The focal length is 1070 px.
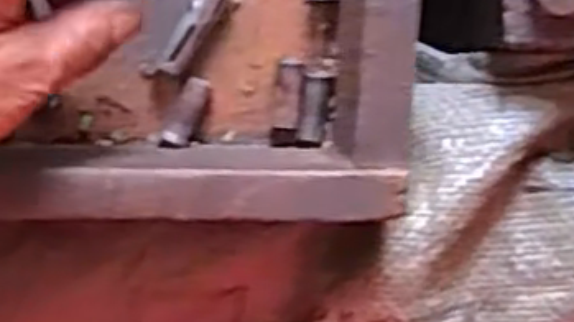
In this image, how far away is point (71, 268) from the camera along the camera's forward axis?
1.284ft

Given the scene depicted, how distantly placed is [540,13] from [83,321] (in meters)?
0.20

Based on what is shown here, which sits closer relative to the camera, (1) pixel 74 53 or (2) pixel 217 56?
(1) pixel 74 53

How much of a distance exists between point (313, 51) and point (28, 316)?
142 millimetres

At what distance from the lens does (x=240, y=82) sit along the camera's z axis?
388 mm

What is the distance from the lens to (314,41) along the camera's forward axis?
0.39 m

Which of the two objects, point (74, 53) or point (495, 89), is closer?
point (74, 53)

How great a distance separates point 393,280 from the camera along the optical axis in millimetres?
372

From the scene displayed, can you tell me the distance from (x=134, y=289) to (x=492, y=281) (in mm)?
131

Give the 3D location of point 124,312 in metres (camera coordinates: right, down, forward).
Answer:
(-0.060, 0.056, 0.392)

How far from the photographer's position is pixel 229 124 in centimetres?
38.9

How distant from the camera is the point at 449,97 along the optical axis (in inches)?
15.10

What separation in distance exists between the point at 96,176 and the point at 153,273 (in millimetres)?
72

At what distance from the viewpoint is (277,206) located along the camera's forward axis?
0.34 metres

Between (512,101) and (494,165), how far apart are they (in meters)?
0.02

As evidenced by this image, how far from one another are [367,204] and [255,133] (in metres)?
0.07

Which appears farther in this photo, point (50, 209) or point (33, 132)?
point (33, 132)

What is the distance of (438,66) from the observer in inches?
15.74

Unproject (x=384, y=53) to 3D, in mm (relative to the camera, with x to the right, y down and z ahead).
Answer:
(30, -34, 333)

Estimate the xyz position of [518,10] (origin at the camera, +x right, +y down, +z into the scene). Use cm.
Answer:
(7.7, -5.0, 35.4)

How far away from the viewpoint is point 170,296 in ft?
1.29
